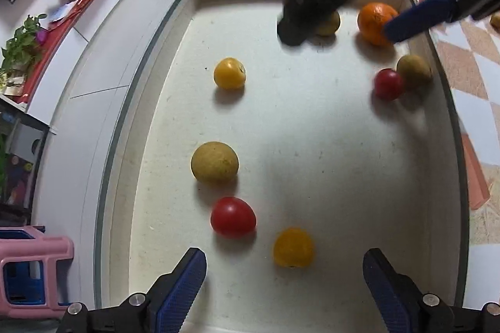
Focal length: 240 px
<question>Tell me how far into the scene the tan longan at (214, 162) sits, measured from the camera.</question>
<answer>I'd say 12.1 centimeters.</answer>
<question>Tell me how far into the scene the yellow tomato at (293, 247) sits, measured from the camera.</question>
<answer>I'd say 11.9 centimeters.</answer>
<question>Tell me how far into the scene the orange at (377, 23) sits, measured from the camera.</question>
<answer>I'd say 13.9 centimeters.</answer>
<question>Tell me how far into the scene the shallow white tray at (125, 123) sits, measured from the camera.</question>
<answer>I'd say 12.6 centimeters.</answer>
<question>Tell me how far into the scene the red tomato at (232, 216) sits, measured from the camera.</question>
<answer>I'd say 12.0 centimeters.</answer>
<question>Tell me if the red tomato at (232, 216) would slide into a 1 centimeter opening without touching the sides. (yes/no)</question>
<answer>No.</answer>
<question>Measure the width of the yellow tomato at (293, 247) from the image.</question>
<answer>2.2 centimeters</answer>
